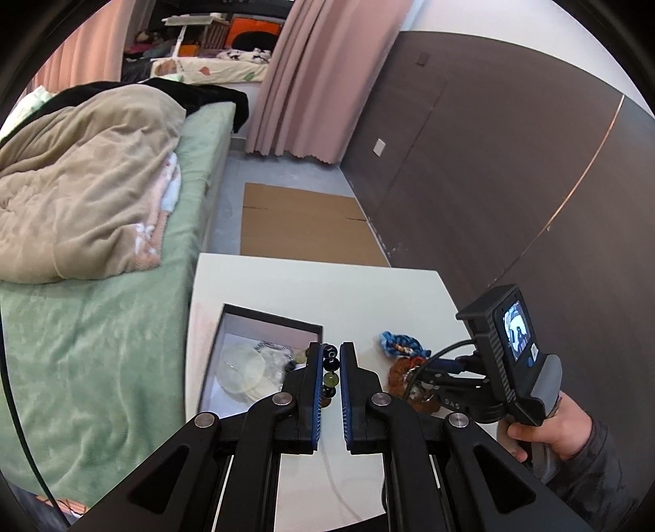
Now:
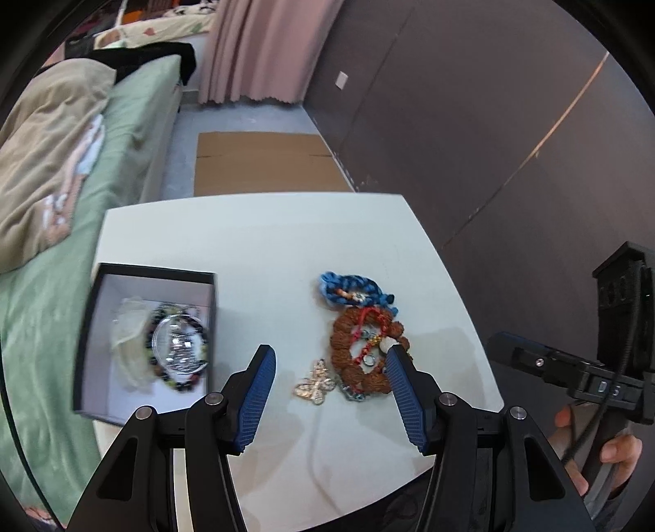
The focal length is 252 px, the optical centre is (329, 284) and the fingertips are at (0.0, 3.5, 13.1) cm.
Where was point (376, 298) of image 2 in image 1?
[419, 352]
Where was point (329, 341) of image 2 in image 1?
[387, 380]
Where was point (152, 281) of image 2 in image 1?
[266, 325]
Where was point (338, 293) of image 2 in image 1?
[395, 347]
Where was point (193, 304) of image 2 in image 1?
[290, 346]
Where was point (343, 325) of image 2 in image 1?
[397, 369]
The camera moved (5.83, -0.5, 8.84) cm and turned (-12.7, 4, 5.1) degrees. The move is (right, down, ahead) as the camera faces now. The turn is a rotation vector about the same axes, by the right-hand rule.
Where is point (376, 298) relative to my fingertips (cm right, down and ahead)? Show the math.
Same point in image 1: (419, 352)
Lens distortion: too large to triangulate
Depth ~ 25.8 cm
Right of the camera = (x - centre x) * depth / focal length = (376 - 329) * 25.8 / 252 = 4.8 cm
Down from the camera = (y - centre y) * depth / focal length = (298 - 284) * 25.8 / 252 = 1.4 cm
Offset = (right, down, depth) - fingertips = (4.8, 1.4, 25.8) - (0.0, 3.5, 13.1) = (4.8, -2.1, 12.7) cm
Between the fingers? no
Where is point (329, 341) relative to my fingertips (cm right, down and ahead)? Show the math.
Same point in image 1: (387, 380)
Lens distortion: too large to triangulate
Depth ~ 22.3 cm
Right of the camera = (x - centre x) * depth / focal length = (329 - 329) * 22.3 / 252 = 0.0 cm
Down from the camera = (y - centre y) * depth / focal length = (341 - 284) * 22.3 / 252 = 5.0 cm
Offset = (right, down, depth) - fingertips = (0.0, 5.0, 22.3) - (0.0, 3.5, 13.1) = (0.0, 1.5, 9.2) cm
Between the fingers? no
